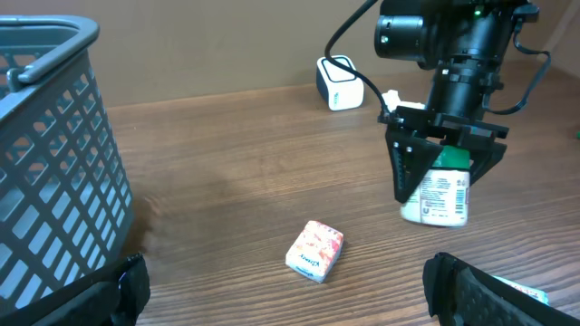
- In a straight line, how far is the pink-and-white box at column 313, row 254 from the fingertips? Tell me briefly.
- The fingertips are 31.4 centimeters from the pink-and-white box.
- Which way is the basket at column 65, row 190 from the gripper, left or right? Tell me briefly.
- Left, as far as I can tell.
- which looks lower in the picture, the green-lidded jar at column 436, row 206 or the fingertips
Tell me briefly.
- In the picture, the fingertips appear lower than the green-lidded jar at column 436, row 206.
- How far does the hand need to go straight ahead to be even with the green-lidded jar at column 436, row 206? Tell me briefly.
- Around 17.8 centimeters forward.
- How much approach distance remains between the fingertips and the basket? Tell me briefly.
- The basket is 16.6 centimeters ahead.
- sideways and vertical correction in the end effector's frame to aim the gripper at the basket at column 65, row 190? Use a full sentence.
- It's 21.4 centimeters to the left and 7.2 centimeters down in the gripper's frame.
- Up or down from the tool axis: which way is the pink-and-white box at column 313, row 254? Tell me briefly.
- Shift down.
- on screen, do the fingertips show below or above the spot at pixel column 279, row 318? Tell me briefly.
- The fingertips appear above the spot at pixel column 279, row 318 in the 2D image.
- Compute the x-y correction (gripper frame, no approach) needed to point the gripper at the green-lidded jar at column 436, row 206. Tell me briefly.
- It's 14.8 centimeters to the right and 9.8 centimeters down.
